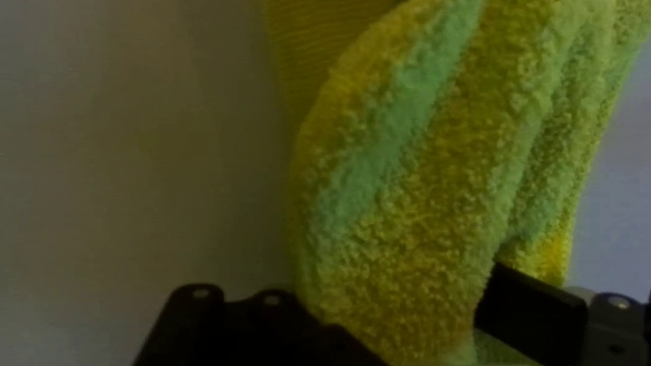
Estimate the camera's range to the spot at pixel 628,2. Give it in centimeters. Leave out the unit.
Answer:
13.4
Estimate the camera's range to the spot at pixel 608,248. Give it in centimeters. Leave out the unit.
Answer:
15.8
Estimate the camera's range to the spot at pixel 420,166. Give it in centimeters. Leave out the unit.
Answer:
12.6
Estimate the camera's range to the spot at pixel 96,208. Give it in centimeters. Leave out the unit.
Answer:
14.9
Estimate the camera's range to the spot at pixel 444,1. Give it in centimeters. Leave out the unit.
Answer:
11.3
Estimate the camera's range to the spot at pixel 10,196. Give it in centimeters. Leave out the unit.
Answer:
14.7
